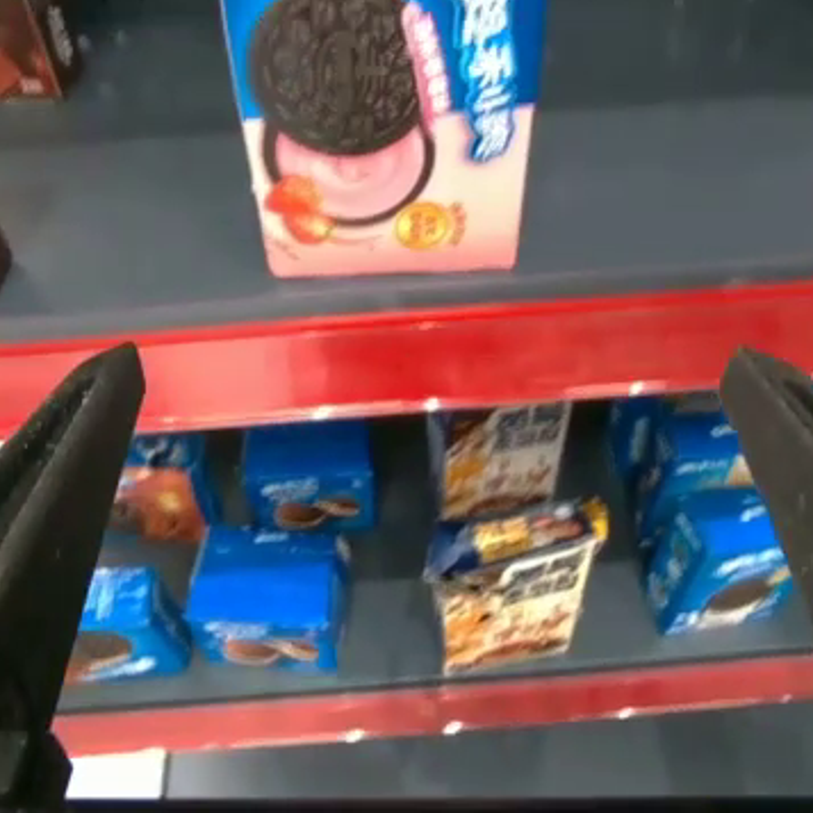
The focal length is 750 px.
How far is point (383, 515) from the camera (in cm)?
70.9
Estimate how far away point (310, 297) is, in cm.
29.1
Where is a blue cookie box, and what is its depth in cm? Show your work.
Pixel: (269, 581)
Edge pixels: (193, 591), (345, 605)
Size in pixels = √((345 − 193)² + (605 − 591)²) = 153 px
Actual size ≈ 12.0 cm
Distance from the camera = focal length × actual size ÷ size in pixels = 750 × 12.0 ÷ 153 = 58.8 cm
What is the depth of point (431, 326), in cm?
28.6
